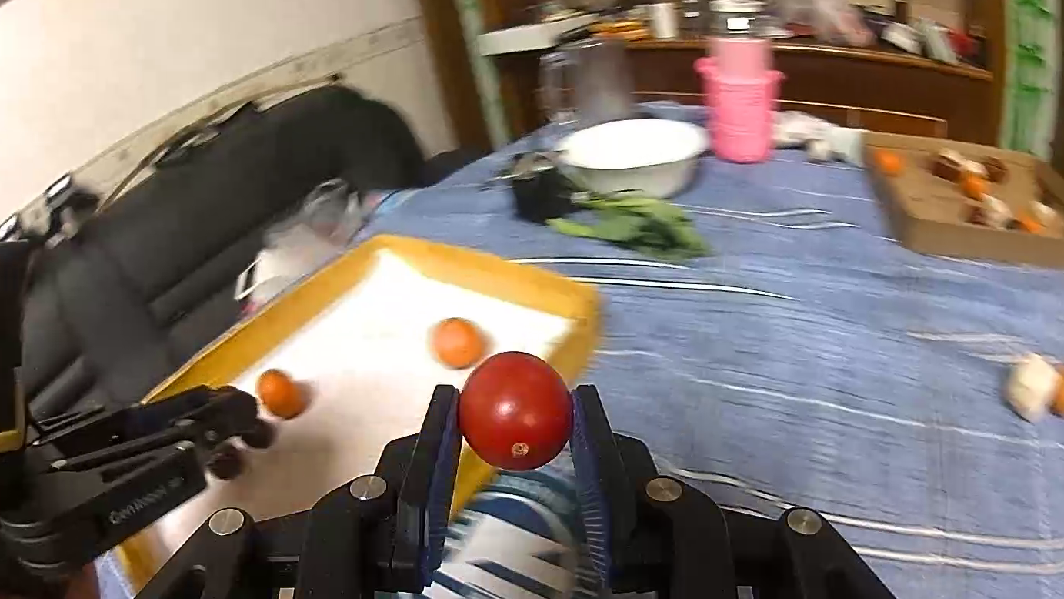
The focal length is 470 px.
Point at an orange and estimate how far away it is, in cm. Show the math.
Pixel: (455, 341)
Opposite edges: (439, 361), (475, 325)
Apparent span = √((475 - 439)² + (361 - 325)²) = 51 px
Real span ≈ 3.3 cm
Depth = focal length × real span / apparent span = 470 × 3.3 / 51 = 30.4 cm
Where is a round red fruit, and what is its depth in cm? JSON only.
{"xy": [515, 407], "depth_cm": 10.4}
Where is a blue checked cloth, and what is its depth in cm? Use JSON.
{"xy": [822, 366], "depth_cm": 23.4}
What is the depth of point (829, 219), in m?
0.355
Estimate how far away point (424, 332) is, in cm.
34.9
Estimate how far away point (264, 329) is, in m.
0.348
